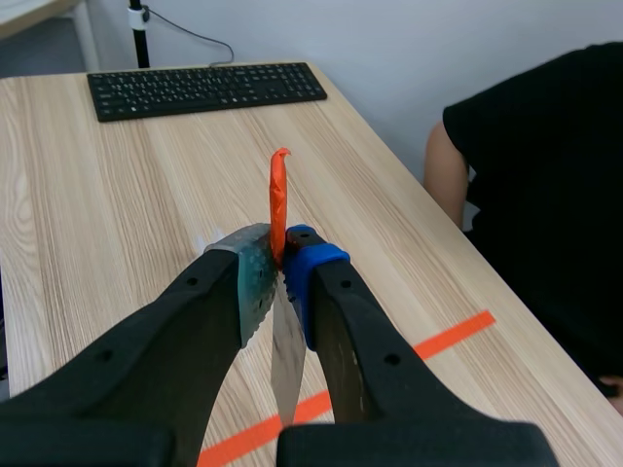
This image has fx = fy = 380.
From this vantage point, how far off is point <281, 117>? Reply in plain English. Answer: The distance from the camera to point <281, 117> is 69.4 centimeters.
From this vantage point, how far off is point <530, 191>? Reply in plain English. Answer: The distance from the camera to point <530, 191> is 59.5 centimeters.
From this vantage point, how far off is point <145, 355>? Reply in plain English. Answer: The distance from the camera to point <145, 355> is 6.5 centimeters.
